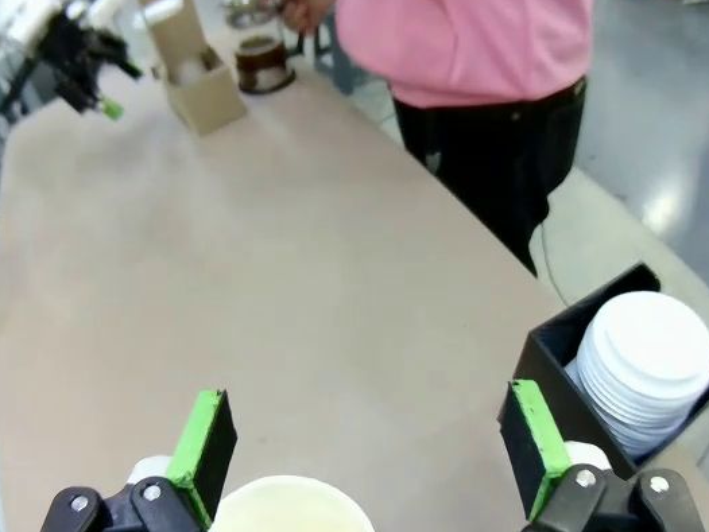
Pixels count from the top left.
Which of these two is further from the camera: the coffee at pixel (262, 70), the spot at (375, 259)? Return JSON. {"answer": "coffee at pixel (262, 70)"}
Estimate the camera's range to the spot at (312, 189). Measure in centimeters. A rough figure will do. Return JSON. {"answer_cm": 60}
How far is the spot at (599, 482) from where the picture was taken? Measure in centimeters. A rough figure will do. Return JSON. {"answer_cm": 9}
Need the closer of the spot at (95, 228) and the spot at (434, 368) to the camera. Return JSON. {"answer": "spot at (434, 368)"}
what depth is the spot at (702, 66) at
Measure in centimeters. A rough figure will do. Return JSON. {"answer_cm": 241}
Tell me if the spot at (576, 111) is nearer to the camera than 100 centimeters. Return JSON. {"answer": true}
